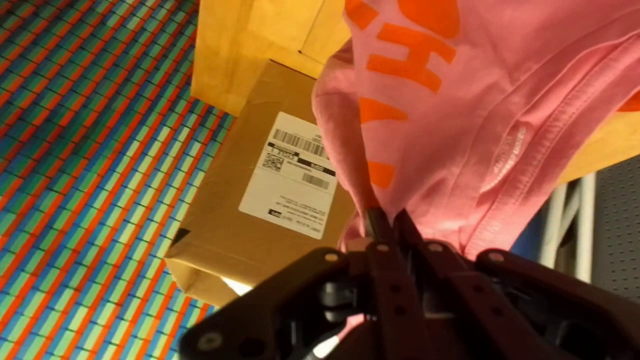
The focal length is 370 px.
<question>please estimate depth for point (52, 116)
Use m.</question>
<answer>Around 0.84 m</answer>
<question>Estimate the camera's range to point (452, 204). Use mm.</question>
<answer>Around 180 mm</answer>
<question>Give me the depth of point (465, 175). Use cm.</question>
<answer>Around 18 cm</answer>
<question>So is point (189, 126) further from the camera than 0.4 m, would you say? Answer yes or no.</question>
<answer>Yes</answer>
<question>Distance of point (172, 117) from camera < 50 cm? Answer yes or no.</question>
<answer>No</answer>
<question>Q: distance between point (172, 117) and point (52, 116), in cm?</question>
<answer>Around 25 cm</answer>
